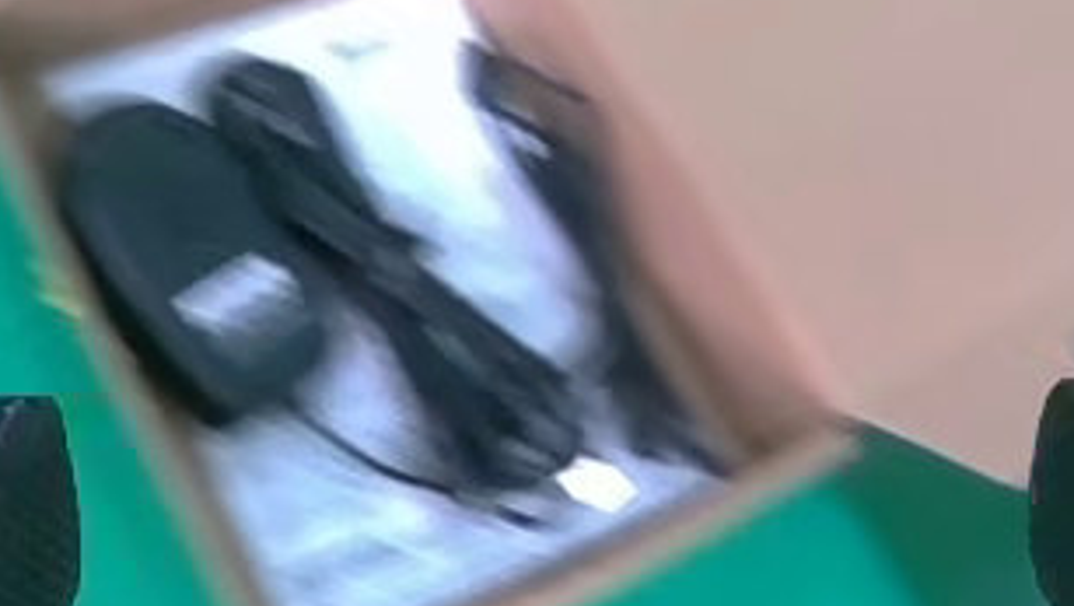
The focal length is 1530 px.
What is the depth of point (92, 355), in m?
0.471
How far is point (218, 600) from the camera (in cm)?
42.5
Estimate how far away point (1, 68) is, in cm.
48.2
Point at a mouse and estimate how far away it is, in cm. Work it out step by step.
Position in the image: (190, 250)
Edges: (85, 119), (292, 401)
Size in pixels = √((292 - 85)² + (401 - 119)²) = 350 px
Physical size ≈ 10.3 cm
Distance from the camera = focal length · physical size / size in pixels = 1530 · 10.3 / 350 = 45.0 cm
